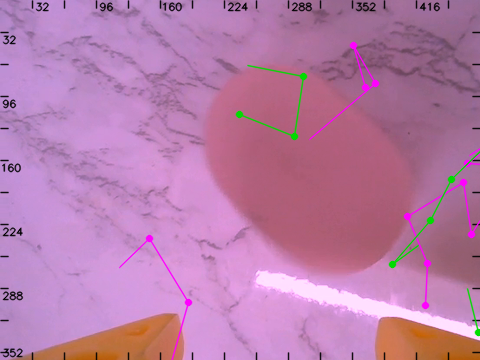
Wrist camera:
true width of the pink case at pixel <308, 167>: 76 millimeters.
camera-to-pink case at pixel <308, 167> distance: 111 millimeters.
